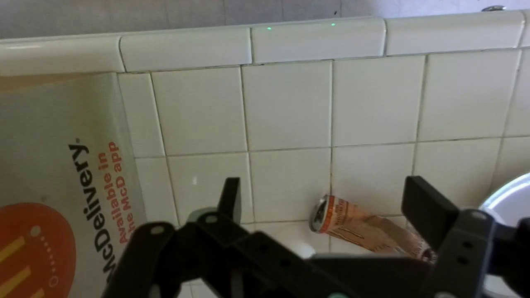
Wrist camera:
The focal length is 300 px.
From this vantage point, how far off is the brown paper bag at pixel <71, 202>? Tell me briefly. 296 millimetres or so.
